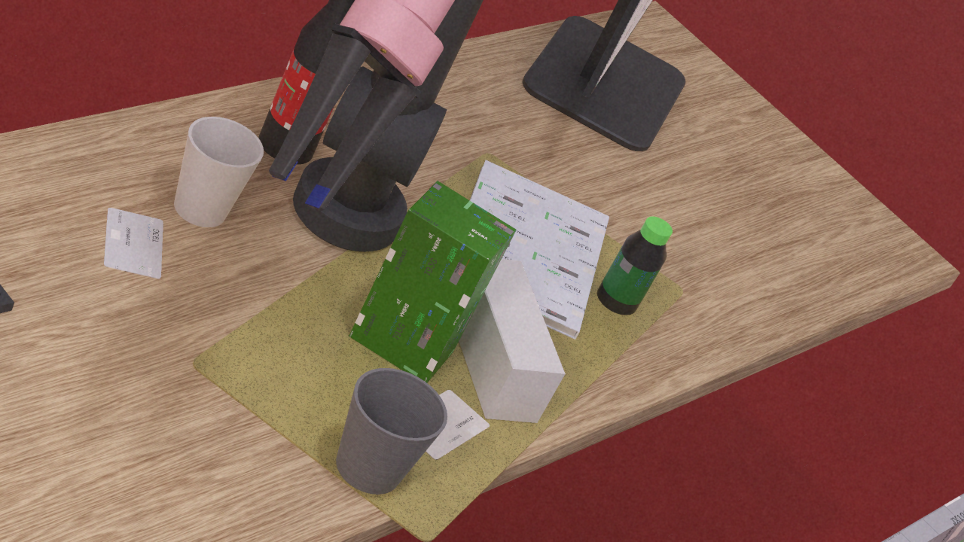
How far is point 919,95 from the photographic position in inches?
169.84

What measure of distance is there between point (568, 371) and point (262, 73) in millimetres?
1573

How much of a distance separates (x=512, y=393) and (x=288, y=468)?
0.24m

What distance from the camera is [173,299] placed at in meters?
1.84

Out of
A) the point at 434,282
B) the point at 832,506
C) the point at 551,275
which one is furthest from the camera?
the point at 832,506

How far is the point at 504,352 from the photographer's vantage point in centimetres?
186.2

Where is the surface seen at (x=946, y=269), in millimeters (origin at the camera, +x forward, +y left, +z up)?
(2418, -560, 2)

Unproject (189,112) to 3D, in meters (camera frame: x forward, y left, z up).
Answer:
(2.069, 0.302, 0.164)

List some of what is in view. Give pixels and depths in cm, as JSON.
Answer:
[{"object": "box", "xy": [431, 281], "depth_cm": 182.8}, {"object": "block", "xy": [510, 349], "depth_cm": 186.1}]

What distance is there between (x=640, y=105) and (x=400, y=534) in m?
0.71

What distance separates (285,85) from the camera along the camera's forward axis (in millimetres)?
2025

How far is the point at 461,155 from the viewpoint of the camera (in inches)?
86.67

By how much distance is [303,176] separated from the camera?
200.2 cm

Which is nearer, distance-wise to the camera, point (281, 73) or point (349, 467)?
point (349, 467)

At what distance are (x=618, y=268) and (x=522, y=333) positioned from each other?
0.22 meters

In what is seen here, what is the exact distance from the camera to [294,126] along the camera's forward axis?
1.47 meters

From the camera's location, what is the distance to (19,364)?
1.71 meters
